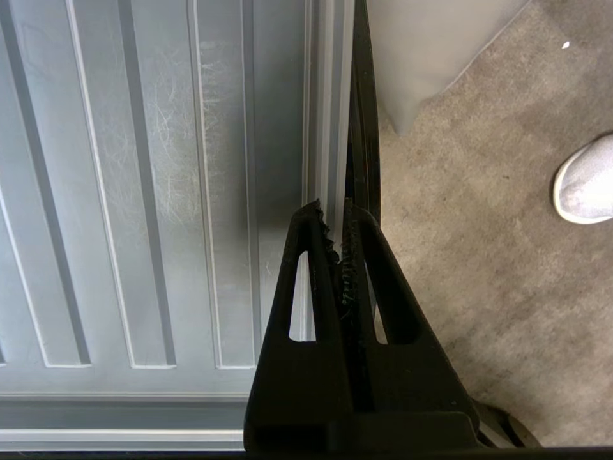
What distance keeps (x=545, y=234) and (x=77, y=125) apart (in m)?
0.614

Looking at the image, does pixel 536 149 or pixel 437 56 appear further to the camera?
pixel 536 149

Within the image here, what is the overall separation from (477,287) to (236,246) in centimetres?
53.7

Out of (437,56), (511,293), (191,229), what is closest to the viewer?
(191,229)

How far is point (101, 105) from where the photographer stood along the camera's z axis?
0.156m

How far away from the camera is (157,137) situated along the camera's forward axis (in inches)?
6.41

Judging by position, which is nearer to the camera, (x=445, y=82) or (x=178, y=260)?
(x=178, y=260)

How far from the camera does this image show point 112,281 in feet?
0.605

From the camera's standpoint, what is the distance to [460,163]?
1.820 ft

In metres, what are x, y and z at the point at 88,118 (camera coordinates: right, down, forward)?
(-0.086, -0.044, 0.157)

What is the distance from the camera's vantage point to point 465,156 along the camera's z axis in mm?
551

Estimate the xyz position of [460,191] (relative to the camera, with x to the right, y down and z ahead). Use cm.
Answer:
(20.9, -5.2, 57.0)

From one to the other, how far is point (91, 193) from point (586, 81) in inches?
23.01

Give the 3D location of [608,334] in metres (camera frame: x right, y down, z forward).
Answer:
(0.477, 0.165, 0.660)

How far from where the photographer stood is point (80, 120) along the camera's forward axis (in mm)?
157

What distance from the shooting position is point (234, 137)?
163mm

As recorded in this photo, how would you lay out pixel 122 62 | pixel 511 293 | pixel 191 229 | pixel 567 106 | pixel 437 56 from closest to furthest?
pixel 122 62, pixel 191 229, pixel 437 56, pixel 567 106, pixel 511 293

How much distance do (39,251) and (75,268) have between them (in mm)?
17

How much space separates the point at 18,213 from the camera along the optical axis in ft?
0.560

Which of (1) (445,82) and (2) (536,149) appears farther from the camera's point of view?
(2) (536,149)

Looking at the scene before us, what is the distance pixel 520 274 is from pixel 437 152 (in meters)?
0.232

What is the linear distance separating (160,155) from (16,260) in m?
0.084

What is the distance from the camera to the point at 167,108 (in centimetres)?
15.8
